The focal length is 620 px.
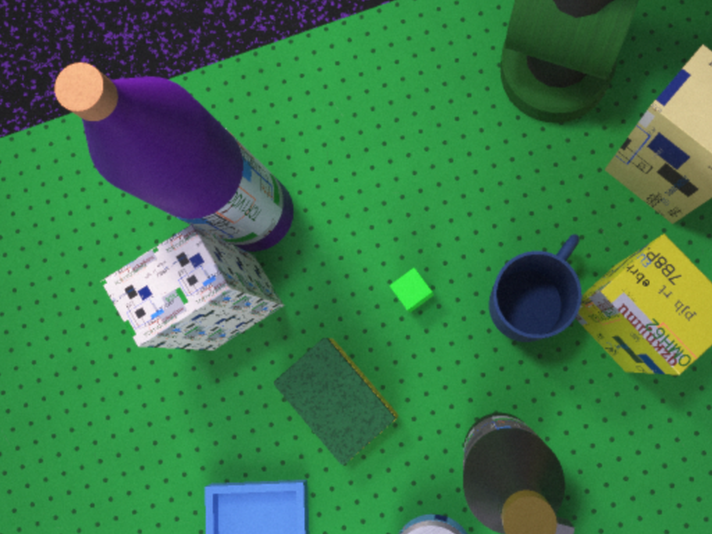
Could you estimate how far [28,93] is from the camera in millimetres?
1497

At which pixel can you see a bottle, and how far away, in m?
[512, 480], 0.381 m

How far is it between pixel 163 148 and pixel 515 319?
375 millimetres

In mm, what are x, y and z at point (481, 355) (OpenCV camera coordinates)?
(133, 94, 639)

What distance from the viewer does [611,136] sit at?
2.134 feet

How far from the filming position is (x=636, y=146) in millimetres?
554

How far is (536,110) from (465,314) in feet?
0.746

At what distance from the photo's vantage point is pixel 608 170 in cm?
63.9

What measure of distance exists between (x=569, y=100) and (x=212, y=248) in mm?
384

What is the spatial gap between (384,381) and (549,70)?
358 millimetres

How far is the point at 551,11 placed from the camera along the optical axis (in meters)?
0.527

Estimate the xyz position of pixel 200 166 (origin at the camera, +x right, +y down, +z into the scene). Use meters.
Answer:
(-0.112, -0.073, 0.478)

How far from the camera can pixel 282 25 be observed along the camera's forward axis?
1419mm

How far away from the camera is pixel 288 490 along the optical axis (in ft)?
2.089

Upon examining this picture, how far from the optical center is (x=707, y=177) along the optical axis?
0.502 m

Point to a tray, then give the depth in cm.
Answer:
(257, 531), 64.9 cm

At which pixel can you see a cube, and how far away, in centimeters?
[412, 289], 63.1 centimeters
